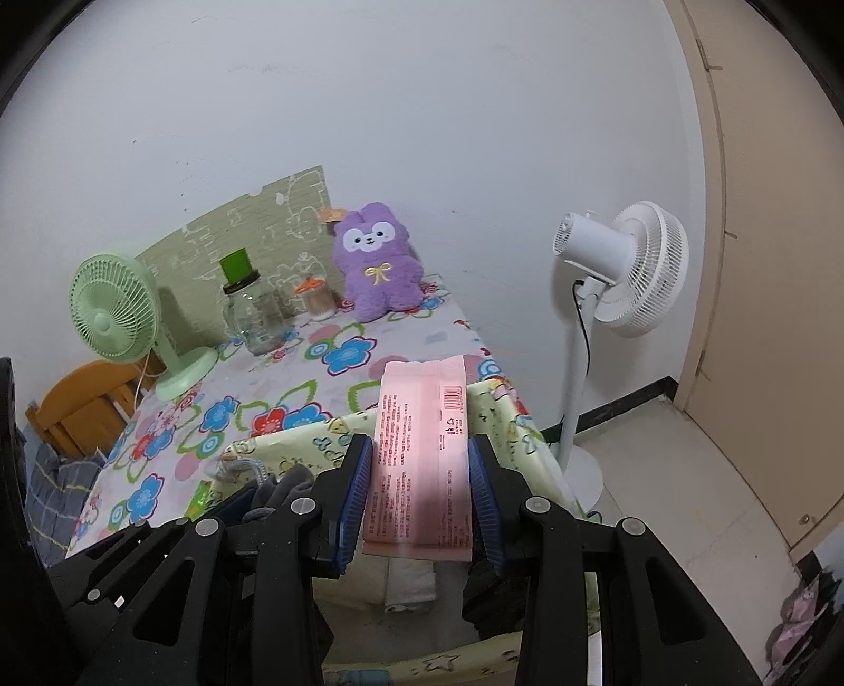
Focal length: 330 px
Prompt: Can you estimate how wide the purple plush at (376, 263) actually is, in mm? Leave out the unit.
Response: 124

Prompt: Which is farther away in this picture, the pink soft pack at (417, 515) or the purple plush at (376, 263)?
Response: purple plush

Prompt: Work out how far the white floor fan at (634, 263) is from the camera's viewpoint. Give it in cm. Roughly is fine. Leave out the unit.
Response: 50

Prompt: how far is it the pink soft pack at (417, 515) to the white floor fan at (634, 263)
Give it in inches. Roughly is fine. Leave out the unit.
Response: 24

